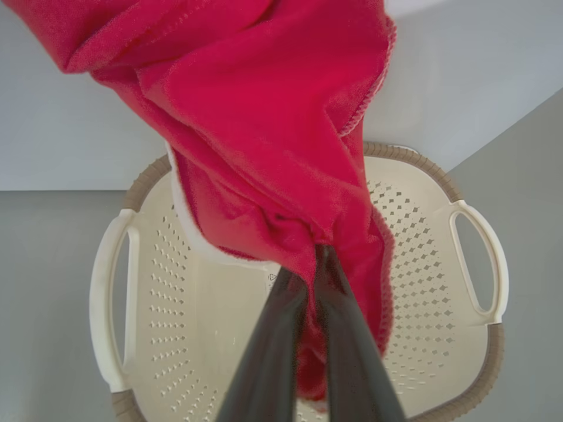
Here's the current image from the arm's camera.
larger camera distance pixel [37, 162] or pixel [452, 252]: pixel [37, 162]
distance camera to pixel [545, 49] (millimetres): 188
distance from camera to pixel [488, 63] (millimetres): 199
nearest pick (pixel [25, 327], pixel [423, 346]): pixel [423, 346]
